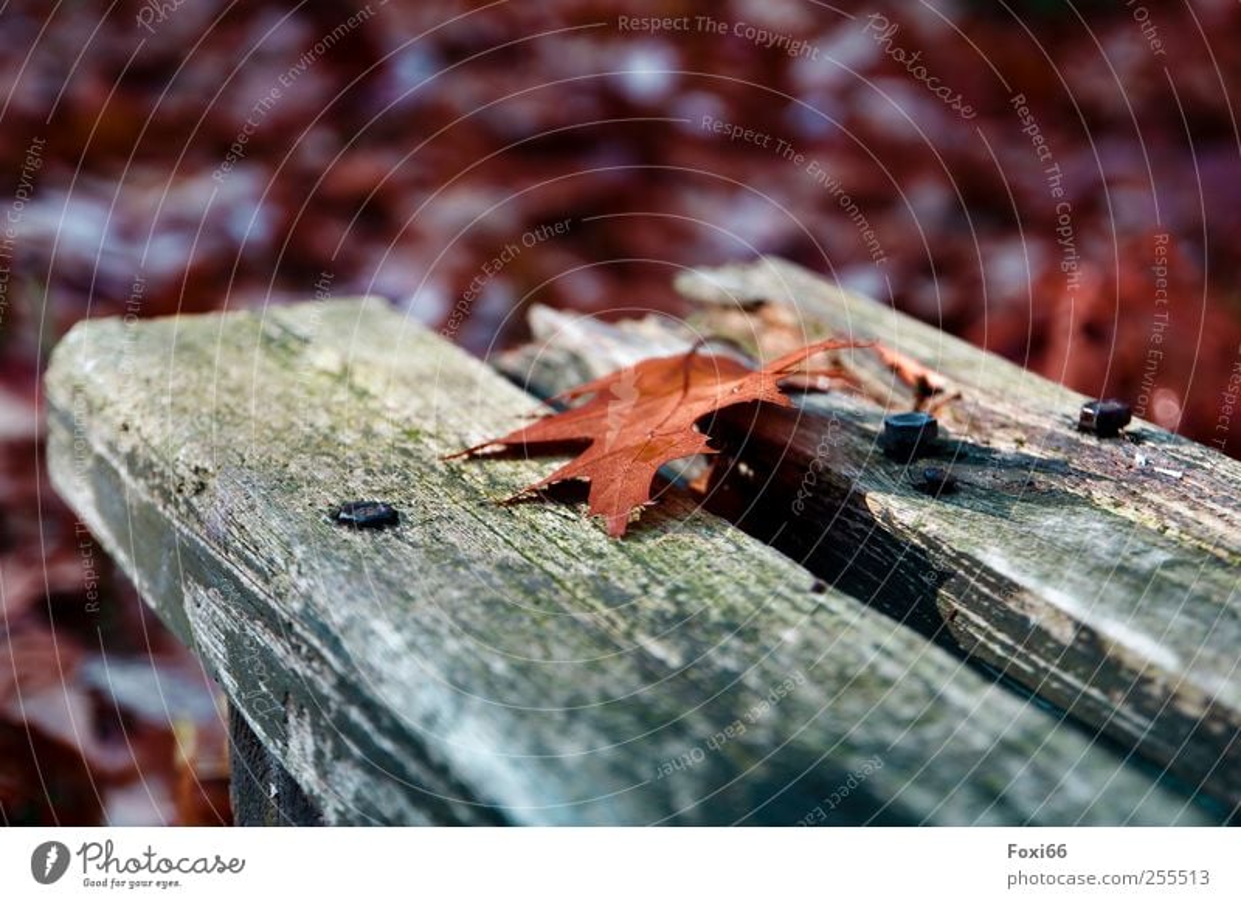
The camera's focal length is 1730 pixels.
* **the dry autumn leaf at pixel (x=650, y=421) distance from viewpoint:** 45.8cm.
